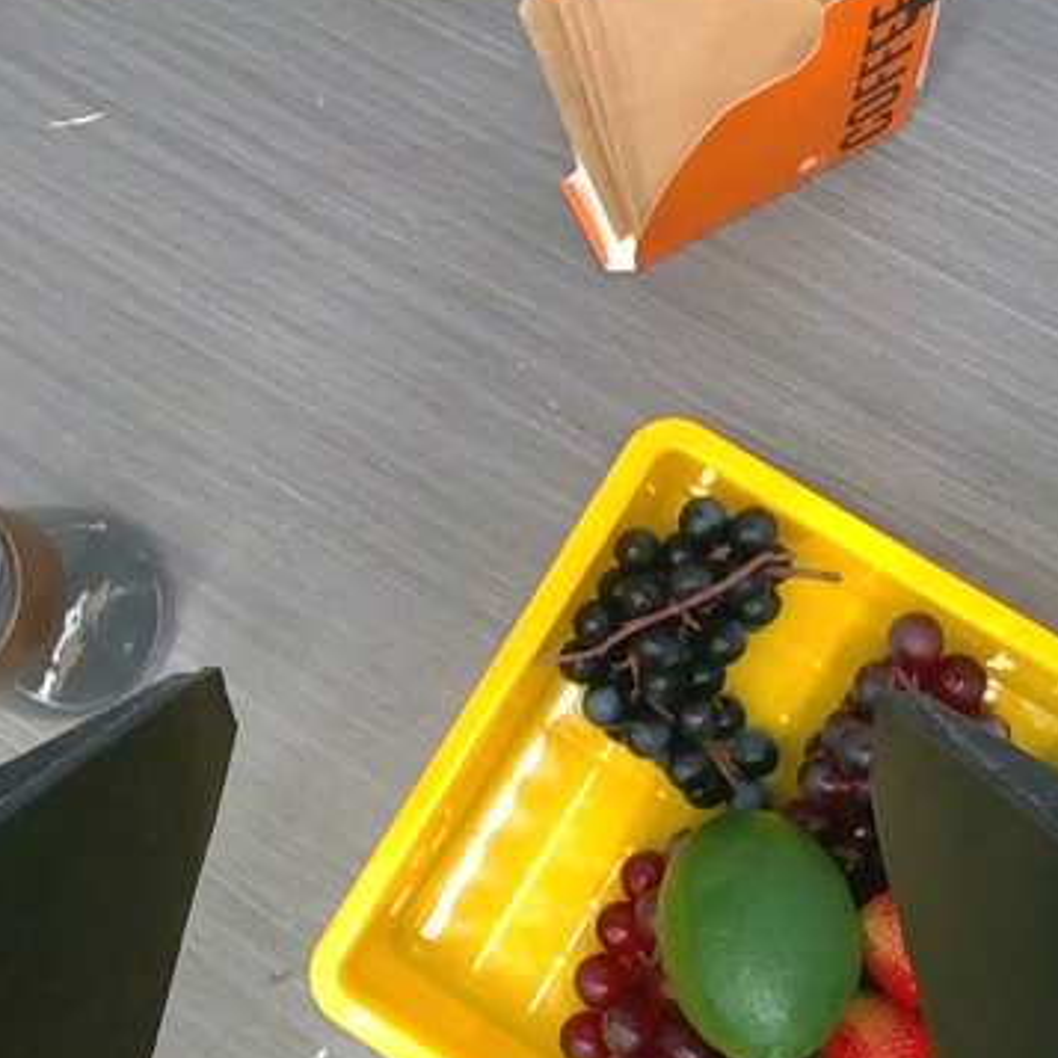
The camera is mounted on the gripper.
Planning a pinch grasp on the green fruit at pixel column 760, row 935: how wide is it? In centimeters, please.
Measured across, the green fruit at pixel column 760, row 935 comes to 7.0 cm.
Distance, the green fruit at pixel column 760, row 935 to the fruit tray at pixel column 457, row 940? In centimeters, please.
Measured in 3D, the distance from the green fruit at pixel column 760, row 935 to the fruit tray at pixel column 457, row 940 is 15.3 cm.
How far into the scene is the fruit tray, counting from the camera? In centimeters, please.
Looking through the camera, the fruit tray is about 46.1 cm away.
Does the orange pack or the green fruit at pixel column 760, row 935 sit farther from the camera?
Between the green fruit at pixel column 760, row 935 and the orange pack, the one that lies farther from the camera is the orange pack.
